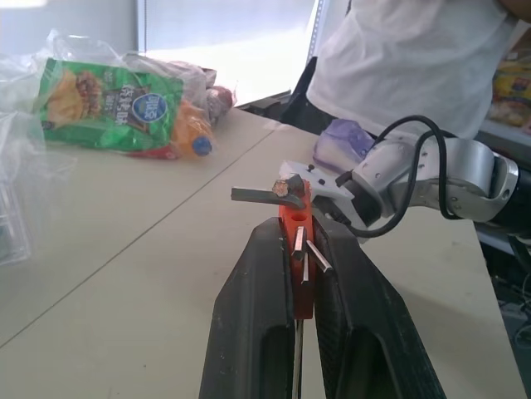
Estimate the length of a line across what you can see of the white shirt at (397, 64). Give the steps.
Real span ~ 38.2 cm
Endpoints: (318, 60), (495, 70)
Apparent span = sqrt((495 - 318)**2 + (70 - 60)**2) = 177 px
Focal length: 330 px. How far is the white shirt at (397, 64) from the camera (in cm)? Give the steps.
Depth = focal length * real span / apparent span = 330 * 38.2 / 177 = 71.2 cm
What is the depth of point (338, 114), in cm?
75.8
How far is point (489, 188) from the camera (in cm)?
27.4
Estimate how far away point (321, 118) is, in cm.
79.6
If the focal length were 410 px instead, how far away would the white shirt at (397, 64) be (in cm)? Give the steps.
Depth = focal length * real span / apparent span = 410 * 38.2 / 177 = 88.5 cm
